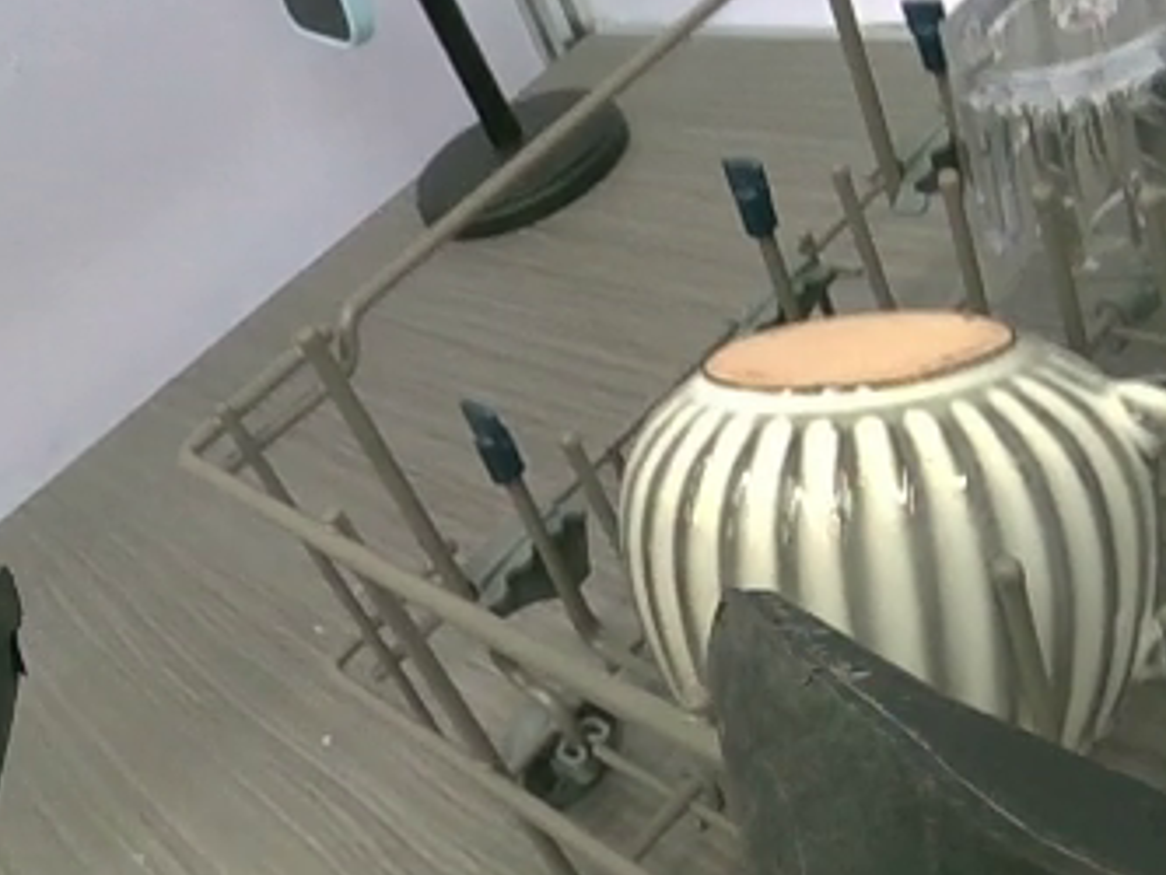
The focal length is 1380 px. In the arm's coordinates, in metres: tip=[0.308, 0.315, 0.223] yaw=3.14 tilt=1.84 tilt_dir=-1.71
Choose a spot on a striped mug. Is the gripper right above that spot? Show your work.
Striped mug: pixel (849, 463)
Going straight down, the gripper lands: below the image
Gap right in the image ≈ 0.060 m
Gap up in the image ≈ 0.081 m
Image right, in the arm's axes = (cos(yaw), sin(yaw)) = (cos(3.14), sin(3.14)) = (-1.000, 0.002)
Image up, in the arm's axes = (-sin(yaw), cos(yaw)) = (-0.002, -1.000)
Move = gap right * image right + gap up * image up = 0.060 * (-1.000, 0.002) + 0.081 * (-0.002, -1.000) = (-0.060, -0.081) m
Target = tip + move = (0.308, 0.315) + (-0.060, -0.081) = (0.248, 0.234) m
Length of the move = sqrt((-0.060)^2 + (-0.081)^2) = 0.101 m
Lined up (within 0.02 m)? 0.101 >= 0.02, so no
